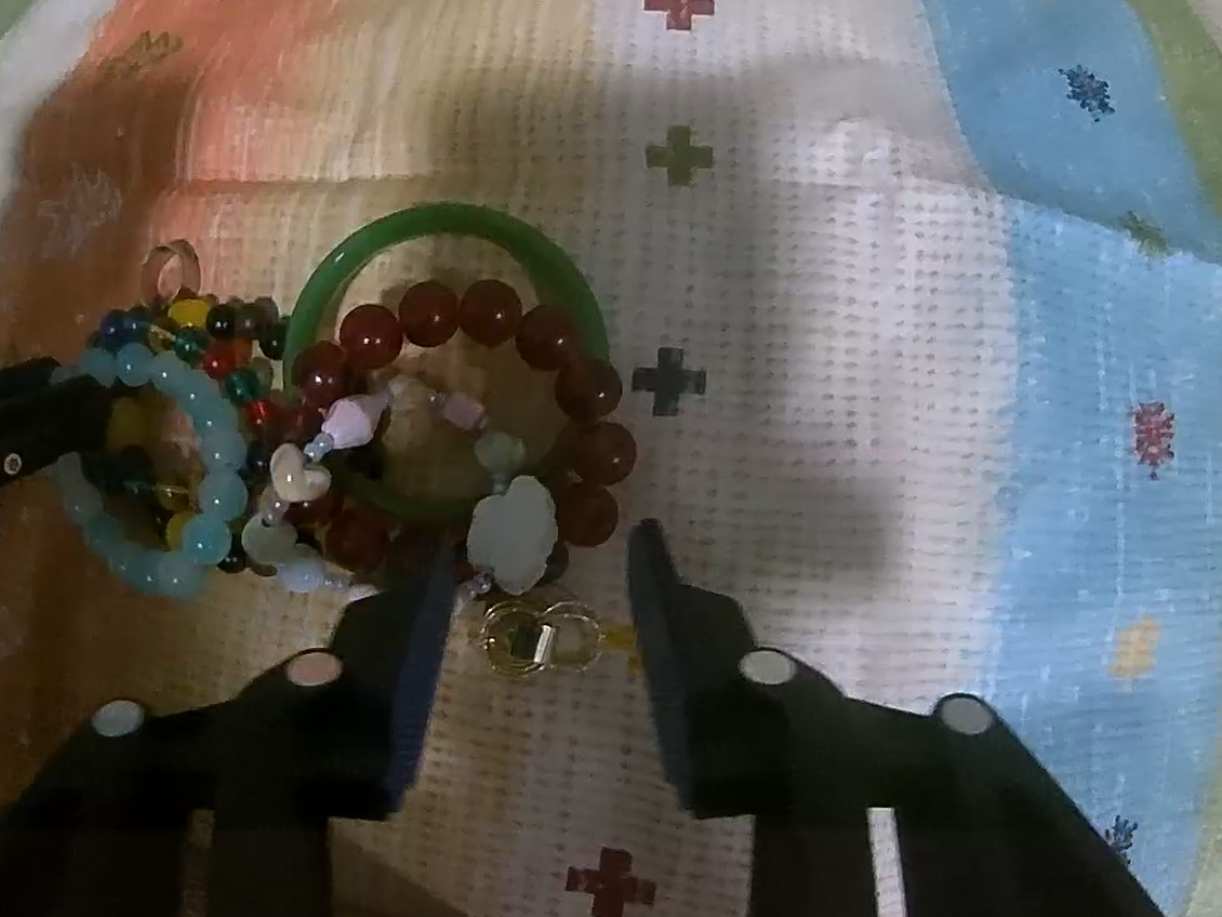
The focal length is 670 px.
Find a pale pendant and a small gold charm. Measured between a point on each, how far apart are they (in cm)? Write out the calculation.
Pale pendant: at (517, 523), depth ≈ 12.6 cm
Small gold charm: at (539, 637), depth ≈ 13.3 cm
Gap across the image ≈ 2.6 cm
Depth gap = 13.3 - 12.6 = 0.7 cm
Straight-line distance = √(gap across the image² + depth gap²) = √(2.6² + 0.7²) = 2.7 cm
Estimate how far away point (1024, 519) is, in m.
0.125
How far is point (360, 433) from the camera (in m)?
0.125
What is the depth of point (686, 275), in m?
0.149
